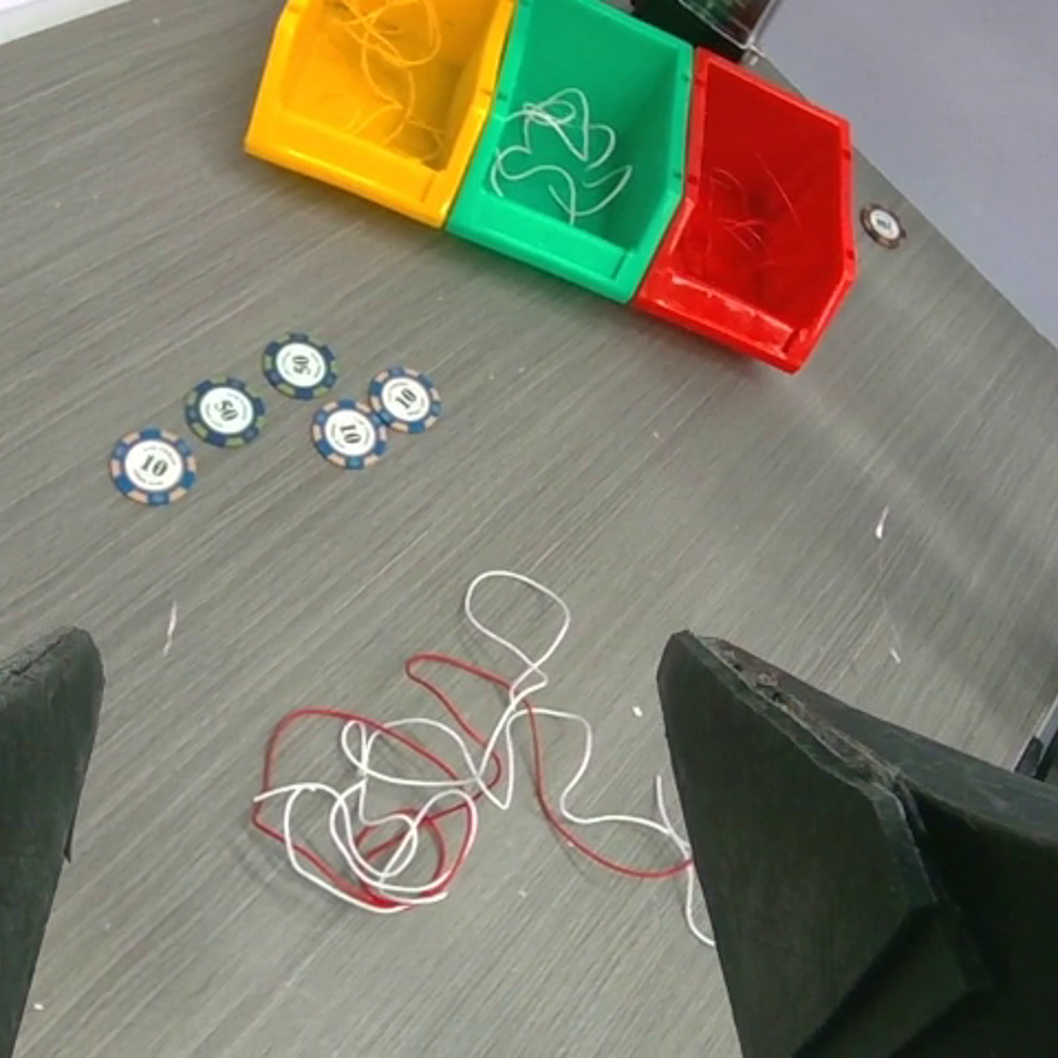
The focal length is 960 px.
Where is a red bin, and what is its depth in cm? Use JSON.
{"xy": [752, 270], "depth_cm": 64.9}
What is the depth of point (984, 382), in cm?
69.9
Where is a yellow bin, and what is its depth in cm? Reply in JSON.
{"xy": [375, 89], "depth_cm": 61.0}
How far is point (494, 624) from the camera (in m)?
0.490
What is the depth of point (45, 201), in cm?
50.4
